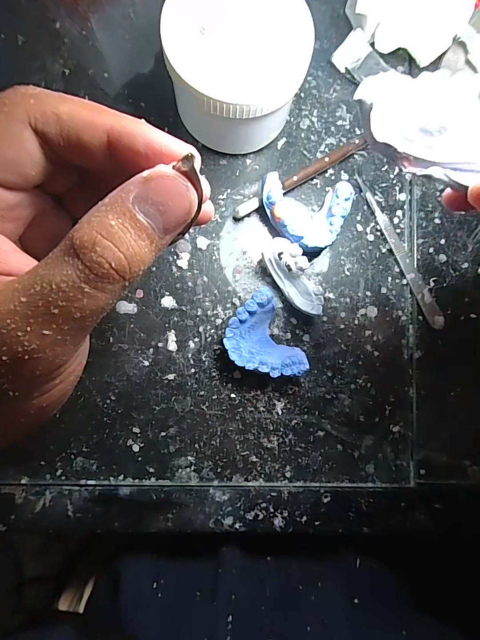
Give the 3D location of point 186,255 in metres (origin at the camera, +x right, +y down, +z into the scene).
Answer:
(-0.041, -0.050, 0.250)

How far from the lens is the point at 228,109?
20.6 cm

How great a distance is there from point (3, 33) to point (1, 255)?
10.89 inches

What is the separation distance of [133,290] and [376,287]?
0.191 m

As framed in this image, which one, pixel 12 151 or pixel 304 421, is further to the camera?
pixel 304 421

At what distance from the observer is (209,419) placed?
241mm

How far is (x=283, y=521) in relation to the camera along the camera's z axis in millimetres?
240

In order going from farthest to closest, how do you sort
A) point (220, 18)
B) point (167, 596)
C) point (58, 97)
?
1. point (167, 596)
2. point (220, 18)
3. point (58, 97)

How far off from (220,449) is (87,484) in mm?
98

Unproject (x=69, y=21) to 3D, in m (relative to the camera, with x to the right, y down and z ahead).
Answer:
(-0.137, -0.239, 0.259)

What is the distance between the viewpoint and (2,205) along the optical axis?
105 mm

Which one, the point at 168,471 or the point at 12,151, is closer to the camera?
the point at 12,151

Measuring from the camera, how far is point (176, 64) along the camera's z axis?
0.653 ft

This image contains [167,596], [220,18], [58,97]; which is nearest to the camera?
[58,97]

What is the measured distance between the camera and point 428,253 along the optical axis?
0.875 feet

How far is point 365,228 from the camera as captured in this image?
263 millimetres

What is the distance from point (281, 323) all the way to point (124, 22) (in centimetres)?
27.5

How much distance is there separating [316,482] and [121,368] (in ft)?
0.557

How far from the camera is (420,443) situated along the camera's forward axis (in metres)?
0.252

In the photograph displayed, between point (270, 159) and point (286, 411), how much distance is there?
0.201 m

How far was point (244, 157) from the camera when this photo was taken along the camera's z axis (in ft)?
0.856

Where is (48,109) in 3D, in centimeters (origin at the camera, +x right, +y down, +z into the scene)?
(-5.7, -6.3, 9.7)
